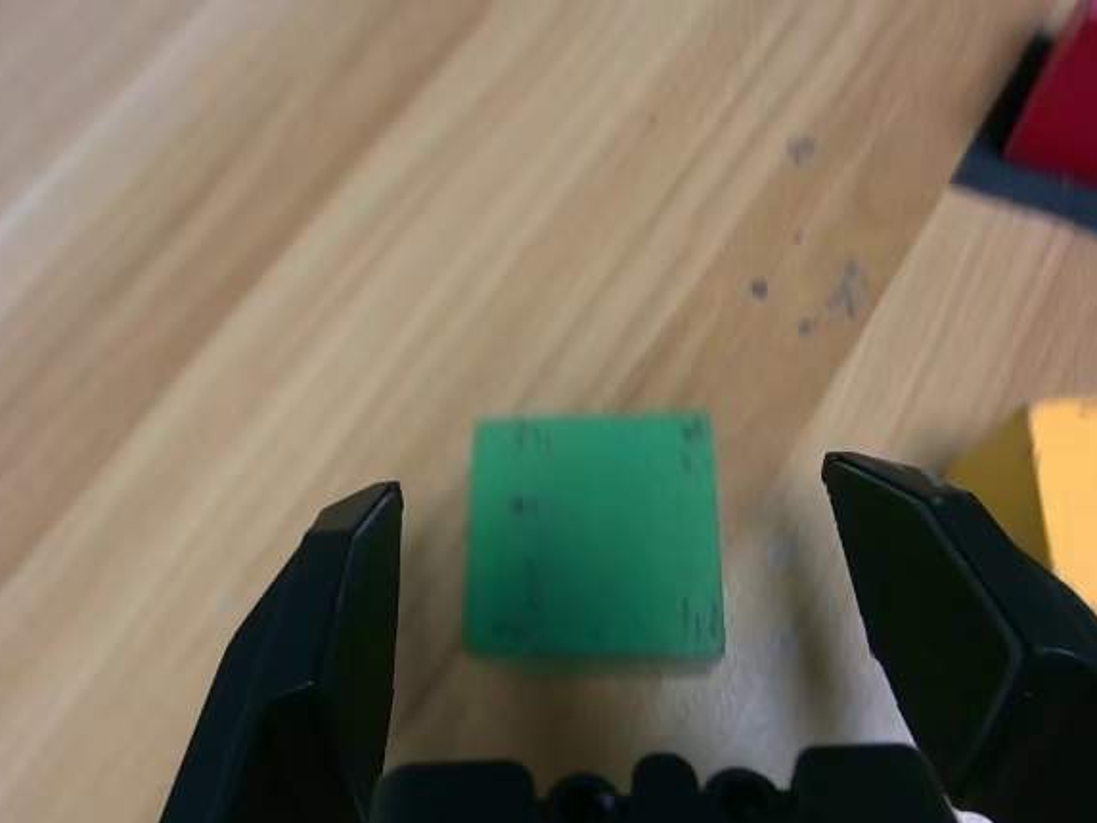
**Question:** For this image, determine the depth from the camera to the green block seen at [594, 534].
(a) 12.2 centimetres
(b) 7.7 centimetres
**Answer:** a

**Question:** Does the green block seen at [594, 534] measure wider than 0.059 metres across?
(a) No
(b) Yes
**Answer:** a

